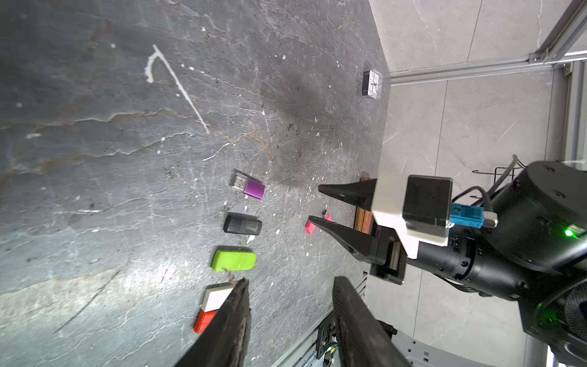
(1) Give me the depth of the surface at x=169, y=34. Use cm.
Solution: About 15.4 centimeters.
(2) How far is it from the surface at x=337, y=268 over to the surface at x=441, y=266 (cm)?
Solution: About 34.7 centimeters.
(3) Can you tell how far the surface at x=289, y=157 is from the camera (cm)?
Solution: About 29.7 centimeters.
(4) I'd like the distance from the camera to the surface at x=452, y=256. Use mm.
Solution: About 201 millimeters.
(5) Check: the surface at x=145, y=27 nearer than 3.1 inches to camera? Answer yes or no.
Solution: No.
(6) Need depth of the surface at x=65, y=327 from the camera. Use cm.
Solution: About 12.6 centimeters.
